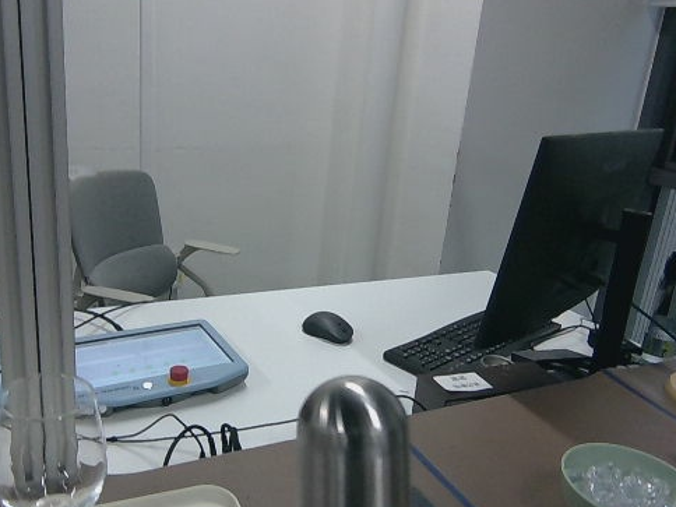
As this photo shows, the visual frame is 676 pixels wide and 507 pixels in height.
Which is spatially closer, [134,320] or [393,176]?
[134,320]

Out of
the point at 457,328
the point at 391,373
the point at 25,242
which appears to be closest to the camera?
the point at 25,242

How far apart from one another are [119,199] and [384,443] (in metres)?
2.062

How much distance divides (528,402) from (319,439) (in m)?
0.826

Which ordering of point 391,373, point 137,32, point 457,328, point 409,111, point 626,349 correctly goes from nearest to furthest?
point 391,373 → point 626,349 → point 457,328 → point 137,32 → point 409,111

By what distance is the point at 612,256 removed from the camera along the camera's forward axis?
116.9 centimetres

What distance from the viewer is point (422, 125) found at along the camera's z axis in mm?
2598

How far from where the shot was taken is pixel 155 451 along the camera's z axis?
86.4 cm

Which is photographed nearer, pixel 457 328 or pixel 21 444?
pixel 21 444

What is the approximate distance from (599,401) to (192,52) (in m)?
2.174

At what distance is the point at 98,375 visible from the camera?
1.003m

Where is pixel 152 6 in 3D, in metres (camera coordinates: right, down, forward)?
(-0.707, -0.943, 2.487)

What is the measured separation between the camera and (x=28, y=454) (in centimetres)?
41.3

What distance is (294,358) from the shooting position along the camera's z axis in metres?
1.184

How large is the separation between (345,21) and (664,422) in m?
2.337

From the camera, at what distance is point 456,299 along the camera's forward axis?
5.122 ft

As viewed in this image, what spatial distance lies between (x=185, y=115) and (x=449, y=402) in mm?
2023

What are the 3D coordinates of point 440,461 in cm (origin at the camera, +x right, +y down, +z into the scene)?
(11.7, 23.9, 74.2)

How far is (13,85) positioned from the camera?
48.6 centimetres

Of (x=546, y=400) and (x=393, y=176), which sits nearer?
(x=546, y=400)

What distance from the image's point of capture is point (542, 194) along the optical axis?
0.907 metres

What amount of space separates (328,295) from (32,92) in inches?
41.81

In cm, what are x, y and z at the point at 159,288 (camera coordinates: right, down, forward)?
(-59.6, 11.7, 214.9)
